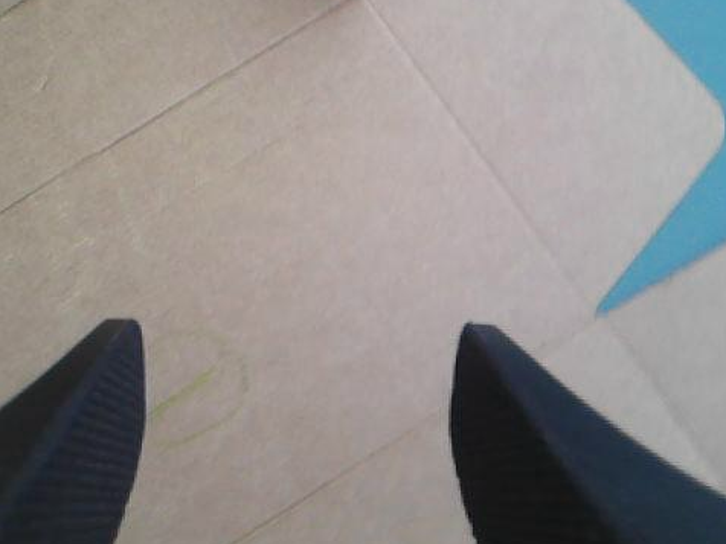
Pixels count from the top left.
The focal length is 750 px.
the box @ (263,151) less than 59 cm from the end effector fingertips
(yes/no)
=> yes
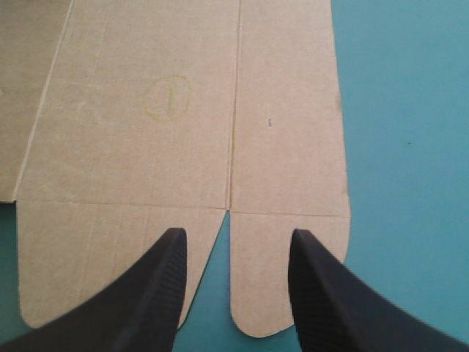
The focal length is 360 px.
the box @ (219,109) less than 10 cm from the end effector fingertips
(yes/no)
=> no
